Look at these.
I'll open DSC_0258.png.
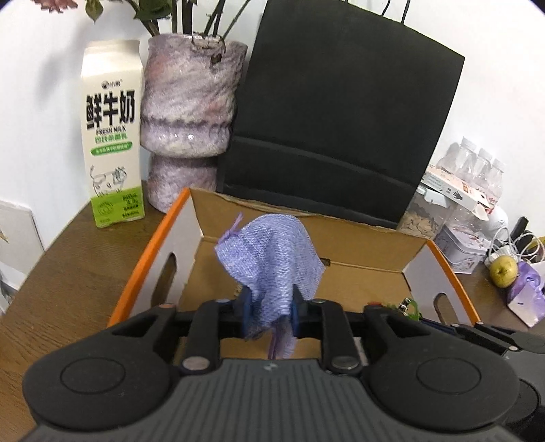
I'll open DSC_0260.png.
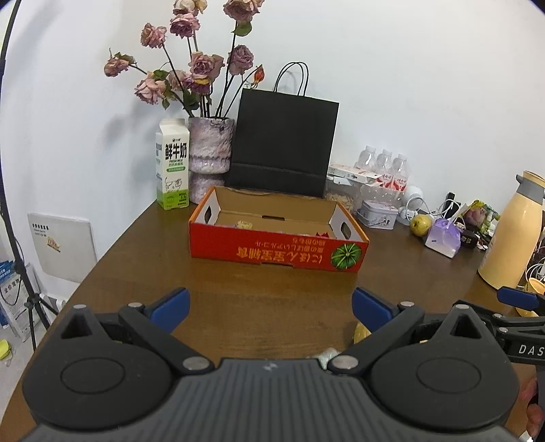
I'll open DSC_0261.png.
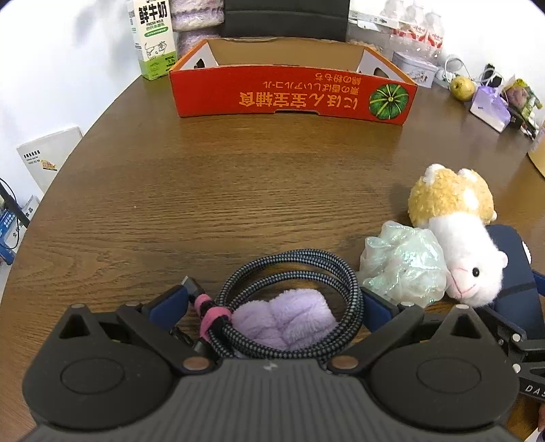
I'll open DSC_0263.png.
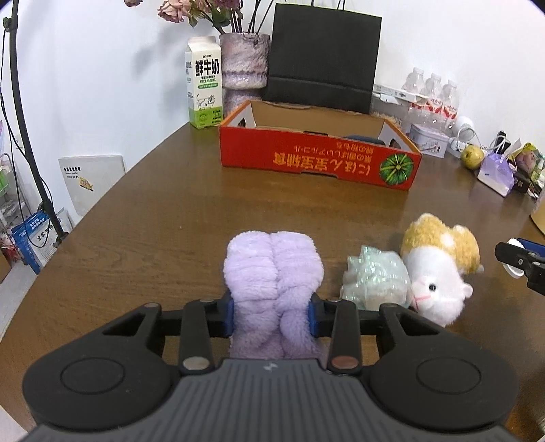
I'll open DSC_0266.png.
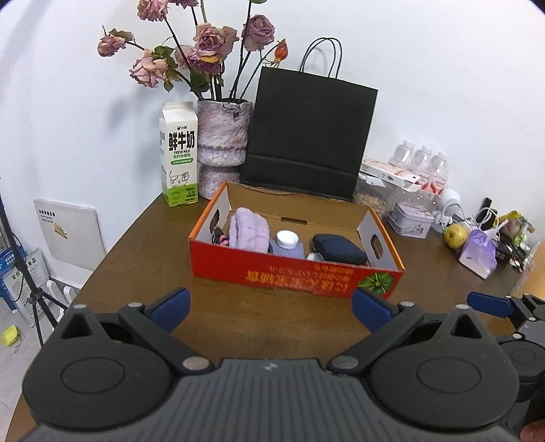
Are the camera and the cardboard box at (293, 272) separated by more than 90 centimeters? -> No
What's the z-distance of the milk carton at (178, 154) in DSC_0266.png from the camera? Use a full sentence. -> The milk carton at (178, 154) in DSC_0266.png lies at roughly 50.4 centimeters from the camera.
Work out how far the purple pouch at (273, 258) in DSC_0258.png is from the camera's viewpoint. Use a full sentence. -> The z-distance from the camera to the purple pouch at (273, 258) in DSC_0258.png is 14.9 centimeters.
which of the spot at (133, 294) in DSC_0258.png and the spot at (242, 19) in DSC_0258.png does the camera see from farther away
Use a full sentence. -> Comparing the spot at (242, 19) in DSC_0258.png and the spot at (133, 294) in DSC_0258.png, the more distant object is the spot at (242, 19) in DSC_0258.png.
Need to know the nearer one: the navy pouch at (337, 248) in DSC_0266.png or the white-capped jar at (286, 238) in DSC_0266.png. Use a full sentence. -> Between the white-capped jar at (286, 238) in DSC_0266.png and the navy pouch at (337, 248) in DSC_0266.png, the nearer to the camera turns out to be the navy pouch.
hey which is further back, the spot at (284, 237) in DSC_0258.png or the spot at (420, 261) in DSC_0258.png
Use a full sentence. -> Looking at the spot at (284, 237) in DSC_0258.png and the spot at (420, 261) in DSC_0258.png, the one further back is the spot at (420, 261) in DSC_0258.png.
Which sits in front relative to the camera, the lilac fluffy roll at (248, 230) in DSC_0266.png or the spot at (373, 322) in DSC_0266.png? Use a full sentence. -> Depth-wise, of the lilac fluffy roll at (248, 230) in DSC_0266.png and the spot at (373, 322) in DSC_0266.png, the nearer is the spot at (373, 322) in DSC_0266.png.
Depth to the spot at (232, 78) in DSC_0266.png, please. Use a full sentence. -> The spot at (232, 78) in DSC_0266.png lies at roughly 55.9 centimeters from the camera.
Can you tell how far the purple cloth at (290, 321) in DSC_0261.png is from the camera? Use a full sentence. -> Along the camera's viewing axis, the purple cloth at (290, 321) in DSC_0261.png is 11.6 centimeters out.
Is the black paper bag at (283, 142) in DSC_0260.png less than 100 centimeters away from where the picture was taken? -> Yes
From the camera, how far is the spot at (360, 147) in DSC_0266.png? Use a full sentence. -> Looking through the camera, the spot at (360, 147) in DSC_0266.png is about 51.0 centimeters away.
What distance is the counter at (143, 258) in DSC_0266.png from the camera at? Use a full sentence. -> Seen from the camera, the counter at (143, 258) in DSC_0266.png lies at a depth of 39.8 centimeters.
